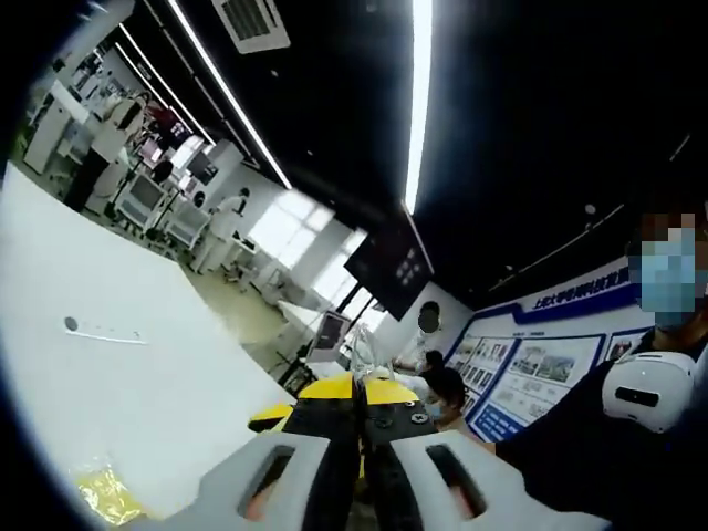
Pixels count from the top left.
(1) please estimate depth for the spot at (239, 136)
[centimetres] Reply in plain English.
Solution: The distance from the camera to the spot at (239, 136) is 471.6 centimetres.
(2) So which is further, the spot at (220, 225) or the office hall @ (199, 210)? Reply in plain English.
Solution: Of the pair the spot at (220, 225) and the office hall @ (199, 210), the one farther out is the spot at (220, 225).
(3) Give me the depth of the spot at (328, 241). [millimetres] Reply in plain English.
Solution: The spot at (328, 241) lies at roughly 5297 millimetres from the camera.
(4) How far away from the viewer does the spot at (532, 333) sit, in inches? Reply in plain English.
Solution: From where the picture was taken, the spot at (532, 333) is about 71.8 inches away.
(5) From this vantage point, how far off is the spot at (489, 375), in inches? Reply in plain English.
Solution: The range from the camera to the spot at (489, 375) is 84.0 inches.
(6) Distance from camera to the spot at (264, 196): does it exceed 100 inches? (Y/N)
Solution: Y
